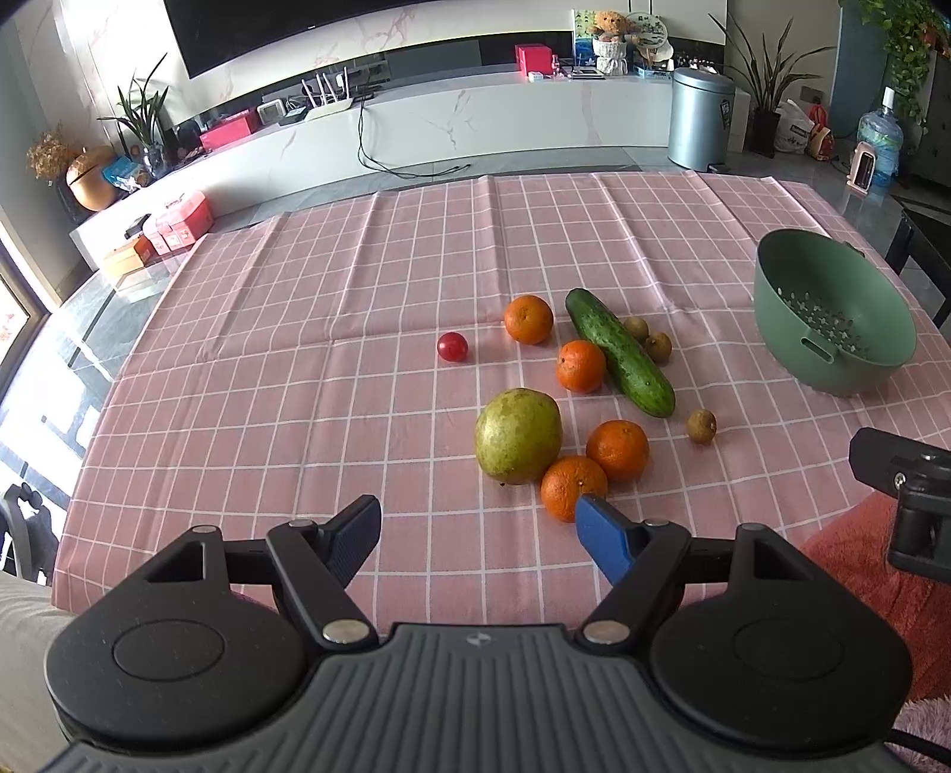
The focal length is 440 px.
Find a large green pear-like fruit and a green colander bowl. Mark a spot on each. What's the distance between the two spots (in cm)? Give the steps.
Large green pear-like fruit: at (520, 427), depth ~ 29.4 cm
Green colander bowl: at (830, 317), depth ~ 38.8 cm
Offset in the image plane ~ 39.8 cm
Depth offset = 38.8 - 29.4 = 9.4 cm
Straight-line distance = sqrt(offset in the image plane**2 + depth offset**2) = sqrt(39.8**2 + 9.4**2) = 40.9 cm
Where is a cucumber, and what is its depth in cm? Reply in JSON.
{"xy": [635, 374], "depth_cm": 34.0}
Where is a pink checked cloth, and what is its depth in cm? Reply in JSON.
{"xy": [285, 382], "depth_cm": 42.5}
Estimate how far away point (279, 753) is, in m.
0.034
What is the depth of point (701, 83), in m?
1.150
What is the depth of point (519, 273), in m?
0.481
